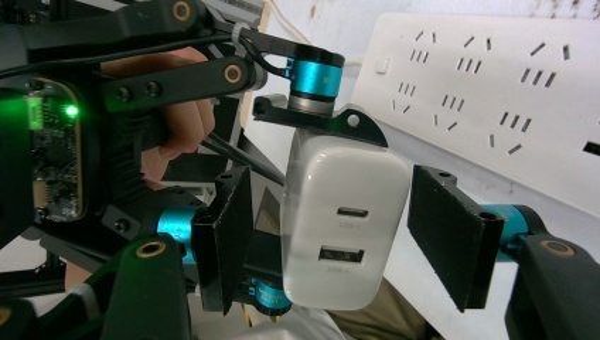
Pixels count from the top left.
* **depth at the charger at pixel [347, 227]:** 6.6 centimetres
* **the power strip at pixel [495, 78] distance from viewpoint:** 18.5 centimetres
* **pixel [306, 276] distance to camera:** 7.1 centimetres
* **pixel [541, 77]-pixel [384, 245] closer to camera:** pixel [384, 245]
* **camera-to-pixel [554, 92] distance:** 16.0 centimetres
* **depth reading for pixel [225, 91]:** 7.6 centimetres
